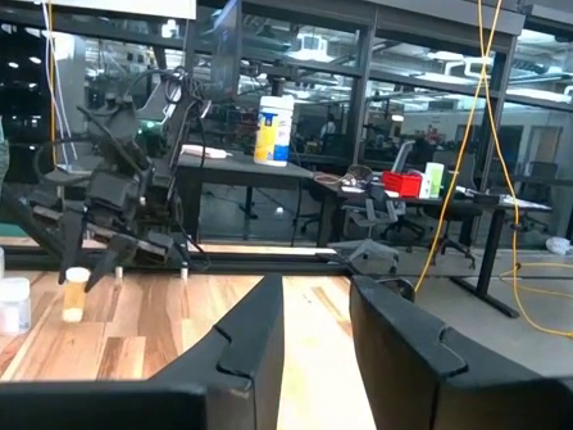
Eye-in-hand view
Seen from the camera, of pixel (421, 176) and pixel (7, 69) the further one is pixel (7, 69).
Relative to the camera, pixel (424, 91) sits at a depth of 383 centimeters.
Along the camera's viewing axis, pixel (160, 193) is 66 centimeters out.
